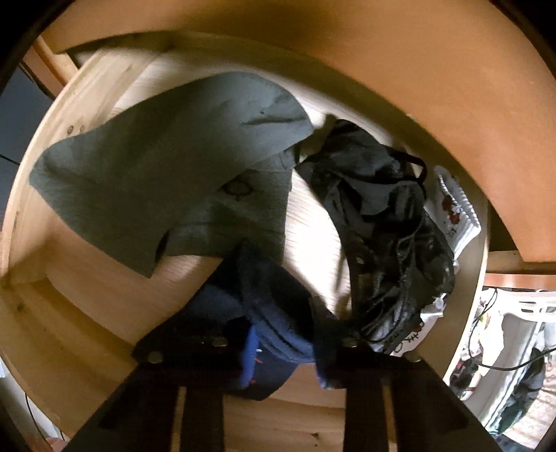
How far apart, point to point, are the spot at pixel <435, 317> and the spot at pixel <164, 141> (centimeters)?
Roughly 22.3 cm.

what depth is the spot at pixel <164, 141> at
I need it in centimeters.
Roughly 9.2 cm.

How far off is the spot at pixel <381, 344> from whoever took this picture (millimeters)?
Roughly 137 mm.

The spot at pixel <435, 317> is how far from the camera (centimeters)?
Roughly 13.2 cm.

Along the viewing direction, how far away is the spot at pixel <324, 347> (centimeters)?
Roughly 8.1 cm.

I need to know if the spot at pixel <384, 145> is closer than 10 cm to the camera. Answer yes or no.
No.

